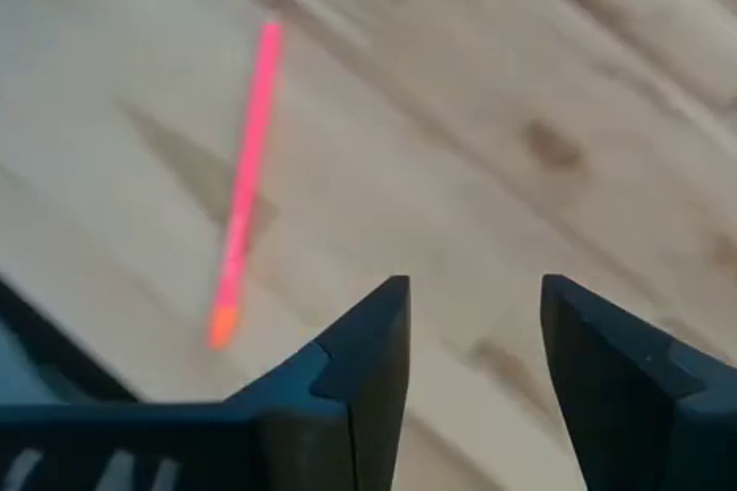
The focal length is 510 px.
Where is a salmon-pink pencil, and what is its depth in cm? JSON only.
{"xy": [225, 312], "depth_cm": 27.8}
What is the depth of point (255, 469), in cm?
3.7
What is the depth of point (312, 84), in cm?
27.6
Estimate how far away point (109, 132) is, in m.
0.284
